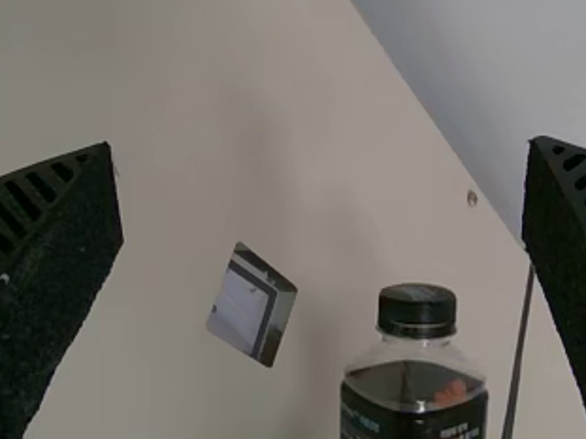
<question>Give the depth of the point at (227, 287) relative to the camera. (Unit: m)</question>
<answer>0.40 metres</answer>
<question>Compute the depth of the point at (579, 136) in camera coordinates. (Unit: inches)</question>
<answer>23 inches</answer>
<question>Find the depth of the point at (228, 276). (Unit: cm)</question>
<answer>40 centimetres</answer>
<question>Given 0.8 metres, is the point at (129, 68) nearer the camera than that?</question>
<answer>yep</answer>
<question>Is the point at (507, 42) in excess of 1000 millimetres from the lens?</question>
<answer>nope</answer>
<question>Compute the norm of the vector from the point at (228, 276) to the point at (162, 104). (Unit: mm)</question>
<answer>97 millimetres</answer>
